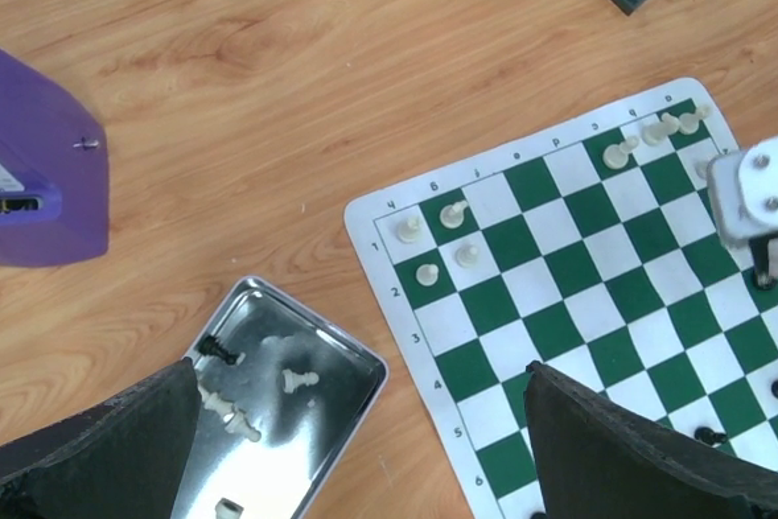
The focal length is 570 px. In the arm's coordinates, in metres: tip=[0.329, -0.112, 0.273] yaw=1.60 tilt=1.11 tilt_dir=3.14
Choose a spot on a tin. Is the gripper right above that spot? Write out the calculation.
Tin: at (325, 441)
Spot straight below the gripper: (335, 412)
Error right in the image: about -0.007 m
Error up in the image: about -0.020 m
Image right, in the arm's axes = (cos(yaw), sin(yaw)) = (cos(1.60), sin(1.60)) = (-0.029, 1.000)
Image up, in the arm's axes = (-sin(yaw), cos(yaw)) = (-1.000, -0.029)
Move = error right * image right + error up * image up = -0.007 * (-0.029, 1.000) + (-0.020) * (-1.000, -0.029) = (0.020, -0.006) m
Target = tip + move = (0.329, -0.112) + (0.020, -0.006) = (0.349, -0.118) m
Distance to move = sqrt(0.020^2 + (-0.006)^2) = 0.021 m
Lined up (within 0.02 m)? 0.021 >= 0.02, so no
